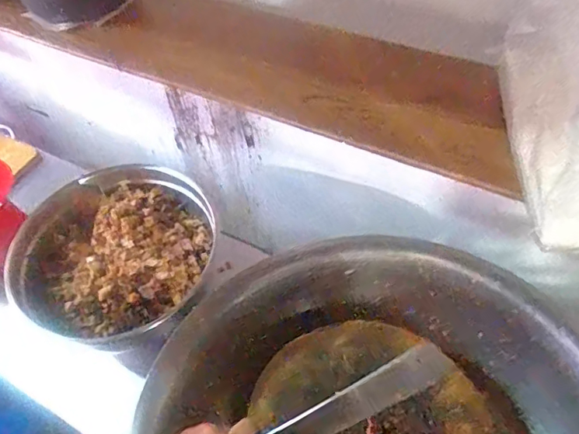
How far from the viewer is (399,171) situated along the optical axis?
2.698ft

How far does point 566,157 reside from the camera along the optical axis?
1.097 feet

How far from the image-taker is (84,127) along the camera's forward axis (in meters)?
1.219

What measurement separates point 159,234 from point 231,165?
304mm

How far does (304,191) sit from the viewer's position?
0.968m

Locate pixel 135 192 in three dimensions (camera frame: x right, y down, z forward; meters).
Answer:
(-0.254, -0.041, 0.820)

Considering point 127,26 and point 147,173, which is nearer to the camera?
point 127,26

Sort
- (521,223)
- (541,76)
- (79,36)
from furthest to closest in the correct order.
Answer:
(521,223) → (79,36) → (541,76)

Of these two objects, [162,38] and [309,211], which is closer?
[162,38]

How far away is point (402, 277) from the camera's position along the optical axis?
720 millimetres

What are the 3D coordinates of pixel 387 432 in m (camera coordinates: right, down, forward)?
(0.119, 0.263, 0.622)

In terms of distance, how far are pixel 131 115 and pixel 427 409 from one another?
810 mm

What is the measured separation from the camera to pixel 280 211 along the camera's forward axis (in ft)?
3.426

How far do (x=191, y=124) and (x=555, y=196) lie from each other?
774 millimetres

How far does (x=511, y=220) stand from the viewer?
2.529 feet

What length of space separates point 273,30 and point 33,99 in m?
0.891

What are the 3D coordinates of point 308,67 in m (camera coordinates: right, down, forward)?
(0.025, -0.193, 0.659)

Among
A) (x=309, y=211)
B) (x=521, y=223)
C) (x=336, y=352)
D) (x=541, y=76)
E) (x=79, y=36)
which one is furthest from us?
(x=309, y=211)

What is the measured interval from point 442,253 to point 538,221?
340 millimetres

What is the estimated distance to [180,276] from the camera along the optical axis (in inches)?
30.02

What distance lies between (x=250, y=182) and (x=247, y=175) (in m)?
0.018

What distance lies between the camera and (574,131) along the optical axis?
1.106 ft

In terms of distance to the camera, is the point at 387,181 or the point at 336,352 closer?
the point at 336,352
